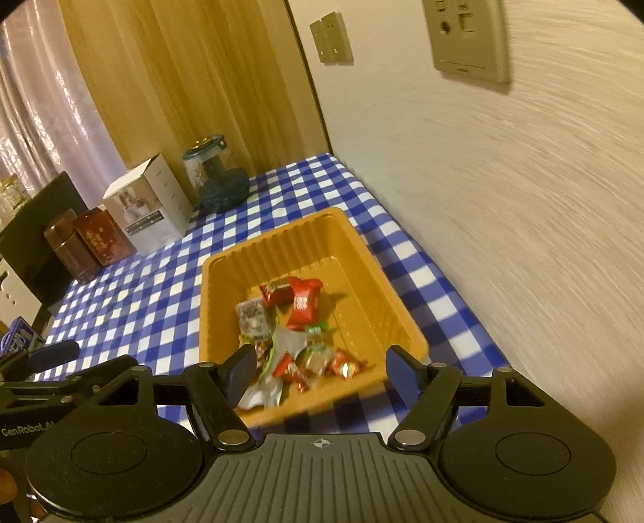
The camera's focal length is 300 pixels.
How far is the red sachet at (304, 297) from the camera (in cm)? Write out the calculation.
Real size ≈ 6.0 cm
Edges: (303, 329), (305, 279)
Size in the image = √((305 - 303)² + (329 - 279)²) = 50 px
Distance from the camera = focal length × real size / size in the image = 300 × 6.0 / 50 = 36.0 cm
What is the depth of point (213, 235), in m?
0.609
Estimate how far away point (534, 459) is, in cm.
4.1
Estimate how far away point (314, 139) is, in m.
0.724
